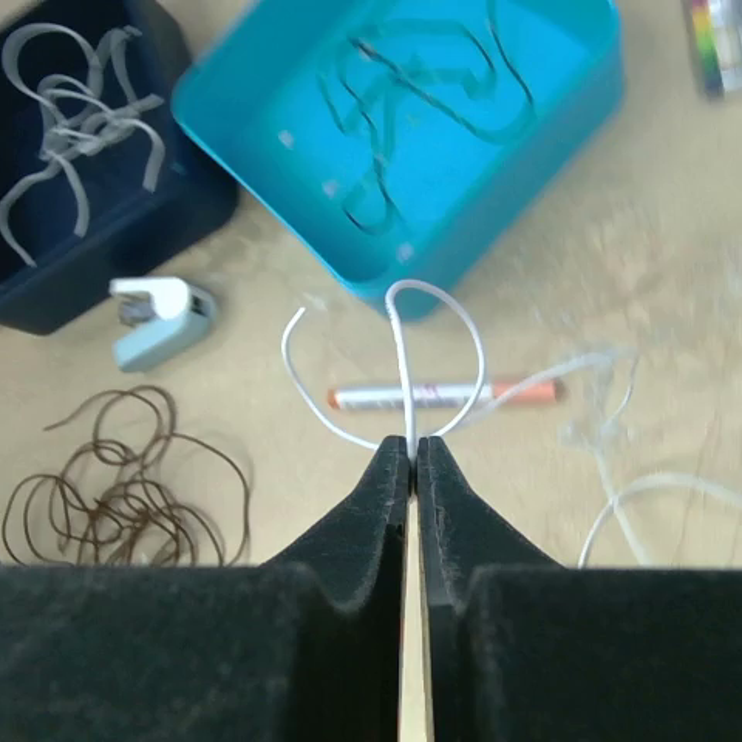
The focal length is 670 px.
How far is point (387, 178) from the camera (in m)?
0.389
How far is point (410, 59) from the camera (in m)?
0.399
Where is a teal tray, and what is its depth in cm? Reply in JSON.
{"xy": [396, 115], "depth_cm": 39.5}
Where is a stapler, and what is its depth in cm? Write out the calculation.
Location: (169, 308)
Edge pixels: (162, 276), (165, 358)
Apparent size = sqrt((165 - 162)^2 + (358 - 276)^2) = 82 px
Actual size: about 4.9 cm
Distance = focal length * actual size / apparent size = 670 * 4.9 / 82 = 40.0 cm
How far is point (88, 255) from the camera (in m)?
0.396
